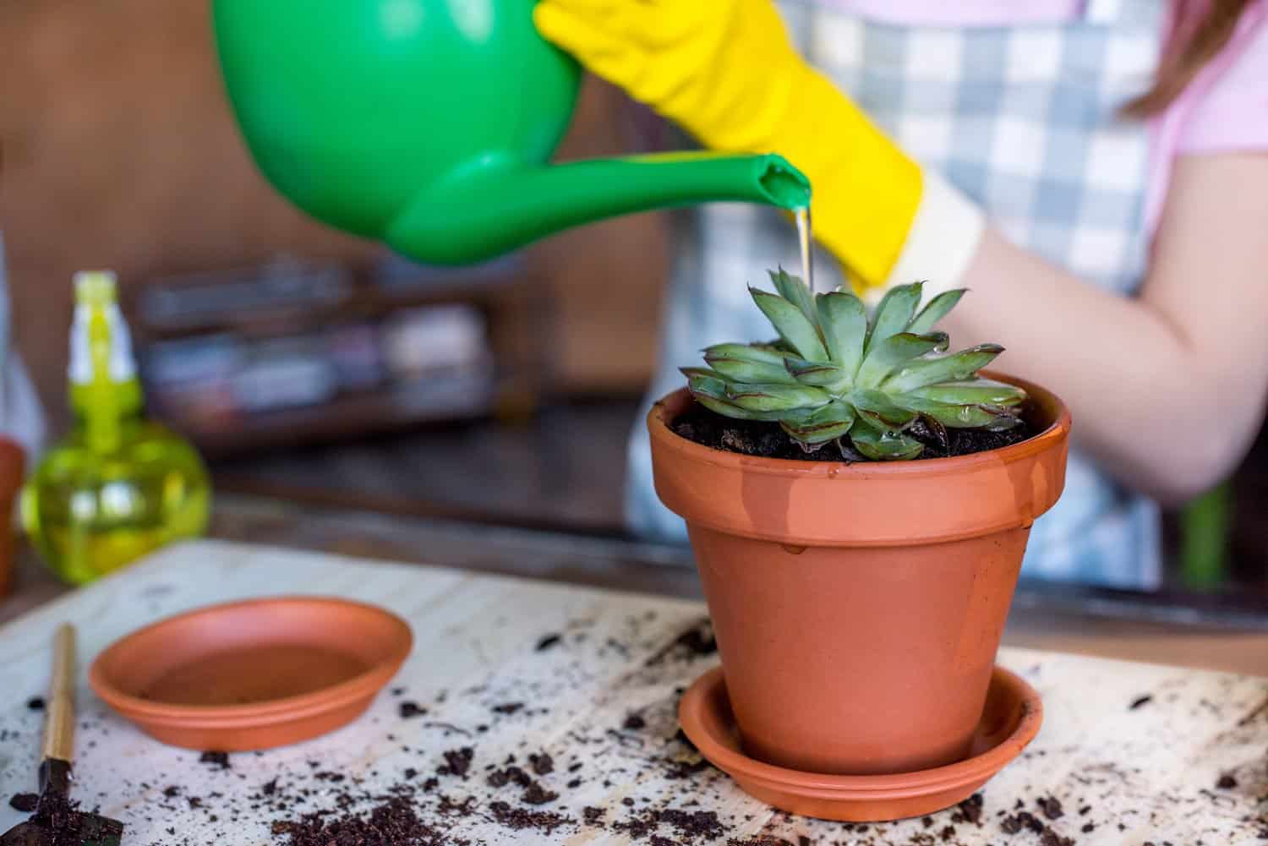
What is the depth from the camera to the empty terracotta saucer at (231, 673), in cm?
72.7
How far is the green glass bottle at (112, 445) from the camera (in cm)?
94.8
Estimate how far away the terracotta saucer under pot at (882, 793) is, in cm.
59.0
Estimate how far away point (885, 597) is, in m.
0.580
